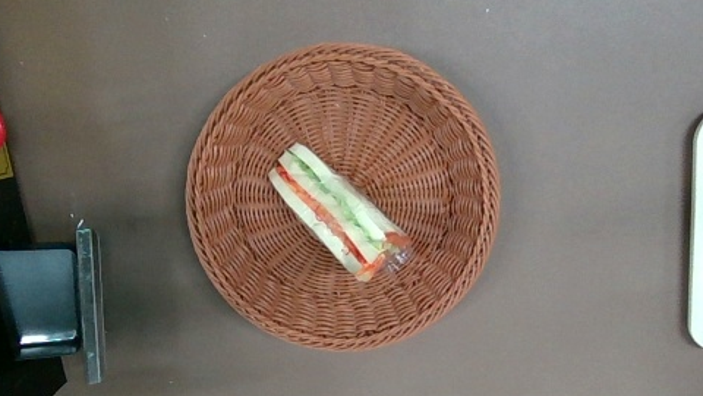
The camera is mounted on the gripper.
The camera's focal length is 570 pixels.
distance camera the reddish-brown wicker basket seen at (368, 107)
21.3 in
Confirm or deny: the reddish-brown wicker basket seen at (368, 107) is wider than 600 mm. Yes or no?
no
